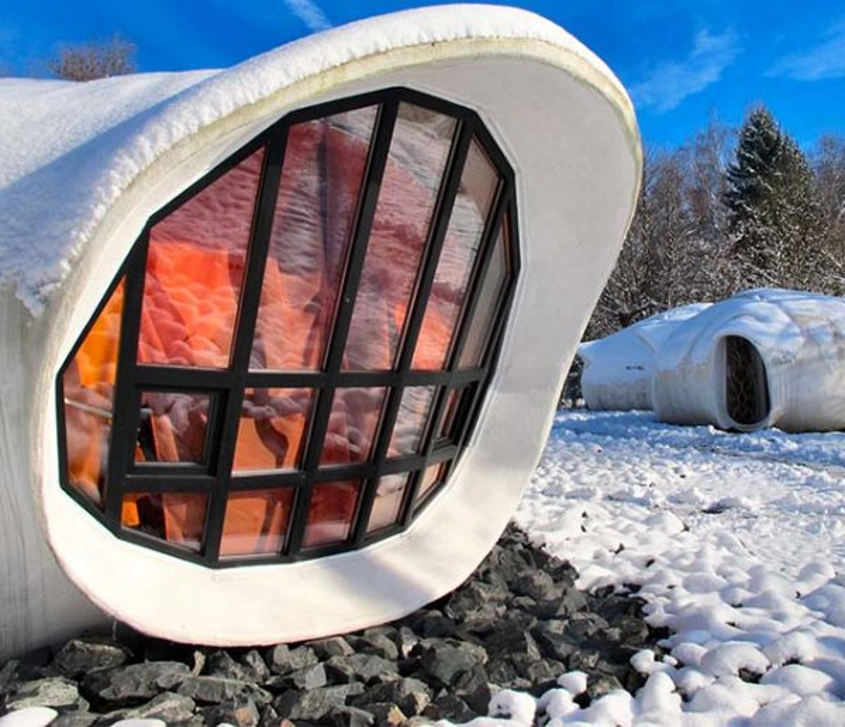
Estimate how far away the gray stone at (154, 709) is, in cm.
164.6
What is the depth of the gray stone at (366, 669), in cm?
196.6
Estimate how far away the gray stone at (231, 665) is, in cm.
192.0
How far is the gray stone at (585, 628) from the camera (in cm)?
235.9
